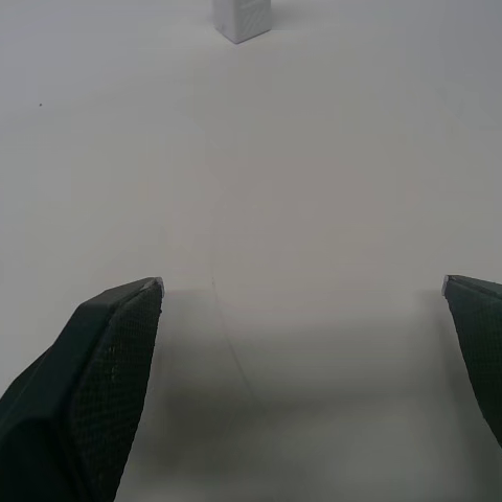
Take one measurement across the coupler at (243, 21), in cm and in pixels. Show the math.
Actual span: about 2.8 cm
Edges: (212, 21), (271, 21)
Span in the image = 271 - 212 = 59 px
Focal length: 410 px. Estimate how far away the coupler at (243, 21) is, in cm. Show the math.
Distance = focal length * actual span / span in the image = 410 * 2.8 / 59 = 19.5 cm
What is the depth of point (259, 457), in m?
0.09
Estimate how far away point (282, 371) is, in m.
0.10
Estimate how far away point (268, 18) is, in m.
0.19
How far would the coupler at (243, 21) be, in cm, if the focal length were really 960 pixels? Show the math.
Distance = focal length * actual span / span in the image = 960 * 2.8 / 59 = 45.6 cm
